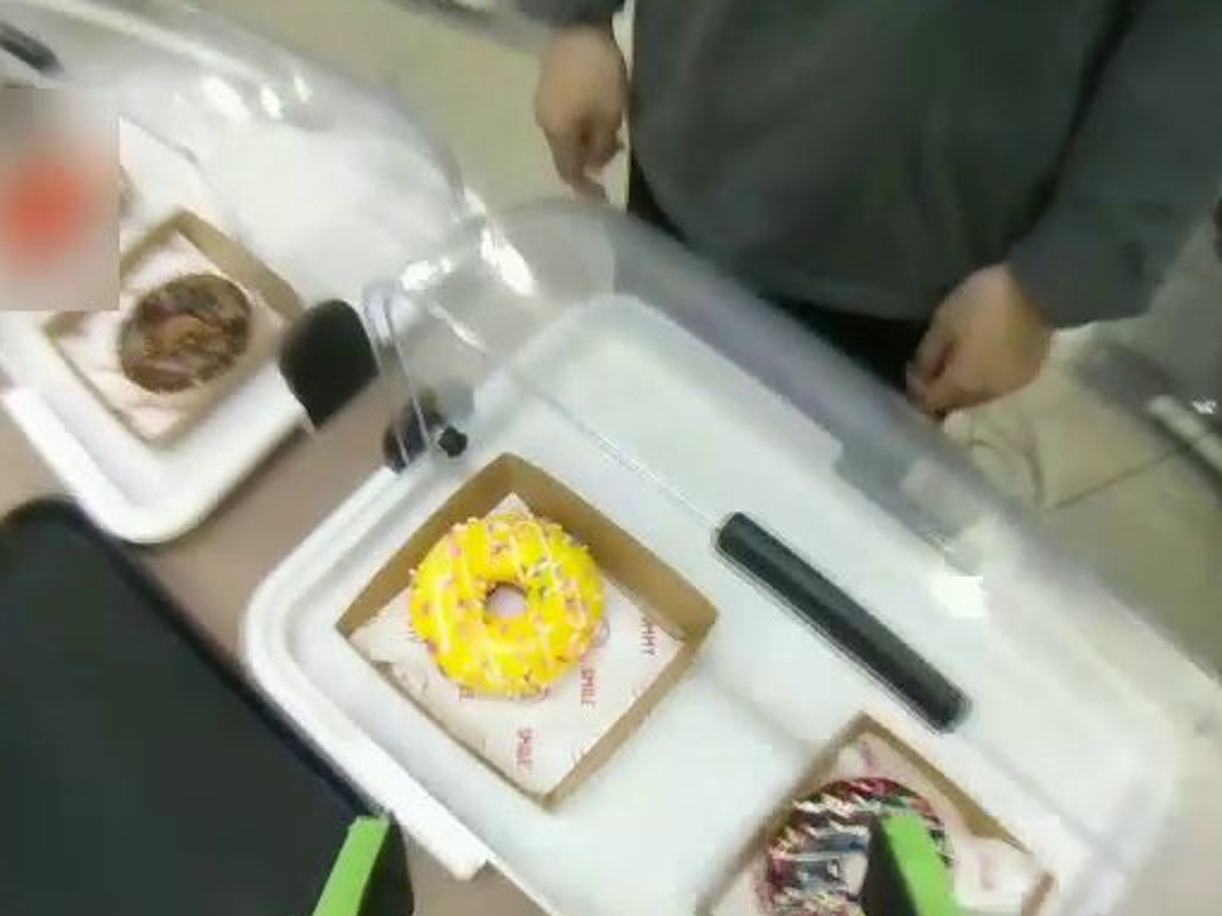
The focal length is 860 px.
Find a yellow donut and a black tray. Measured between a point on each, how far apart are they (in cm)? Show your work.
Yellow donut: at (512, 656), depth ≈ 39.4 cm
Black tray: at (87, 809), depth ≈ 39.6 cm
Difference in the image plane ≈ 25.3 cm
Depth difference = 39.6 - 39.4 = 0.2 cm
Straight-line distance = √(difference in the image plane² + depth difference²) = √(25.3² + 0.2²) = 25.3 cm
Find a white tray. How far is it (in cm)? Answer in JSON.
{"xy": [625, 859], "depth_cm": 39.7}
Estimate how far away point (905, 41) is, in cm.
38.3
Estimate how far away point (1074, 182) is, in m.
0.415
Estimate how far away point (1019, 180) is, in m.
0.446
